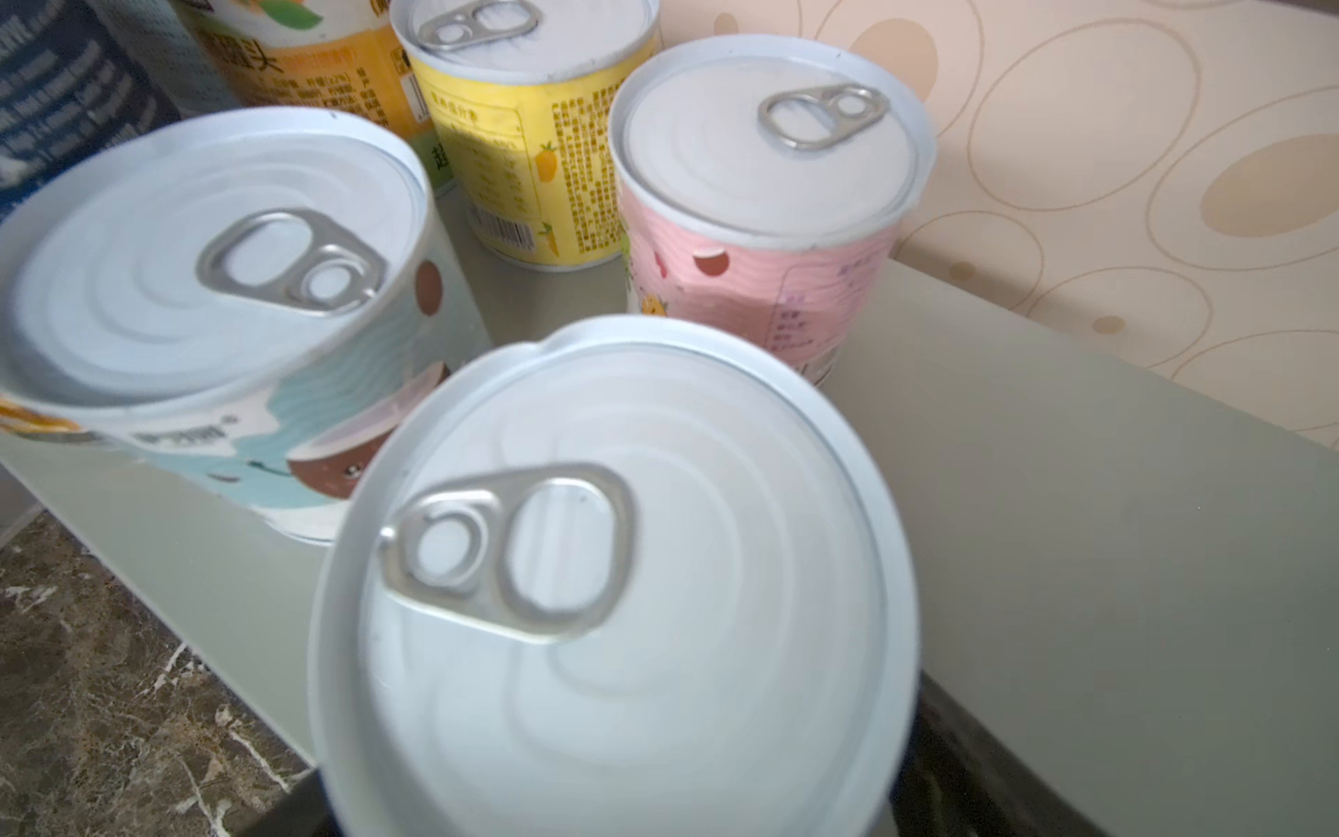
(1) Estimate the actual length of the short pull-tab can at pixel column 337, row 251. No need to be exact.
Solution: About 33 mm.
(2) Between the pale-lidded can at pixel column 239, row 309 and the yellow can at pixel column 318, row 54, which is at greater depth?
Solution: The yellow can.
